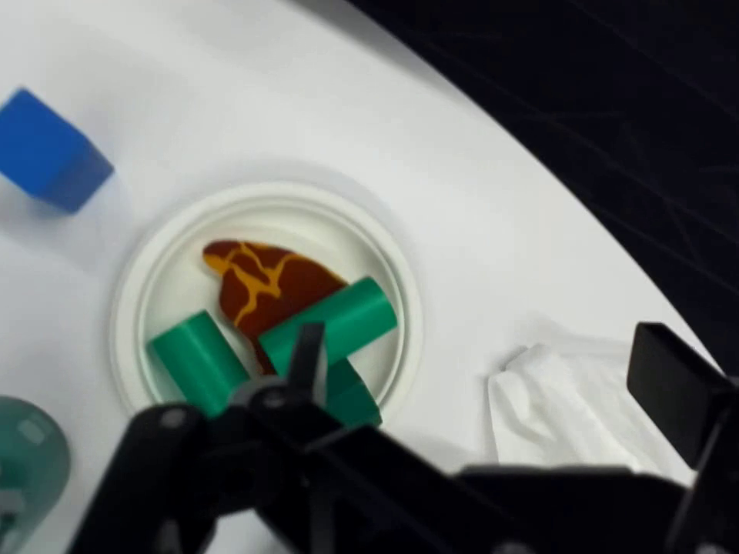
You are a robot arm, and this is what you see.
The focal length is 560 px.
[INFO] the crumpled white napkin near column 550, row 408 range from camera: 13 inches.
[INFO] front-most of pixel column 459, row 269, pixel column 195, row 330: Pixel column 195, row 330.
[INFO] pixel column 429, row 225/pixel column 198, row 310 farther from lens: Pixel column 429, row 225.
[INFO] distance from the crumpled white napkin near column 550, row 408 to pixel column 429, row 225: 5 inches.
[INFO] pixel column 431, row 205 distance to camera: 12 inches.
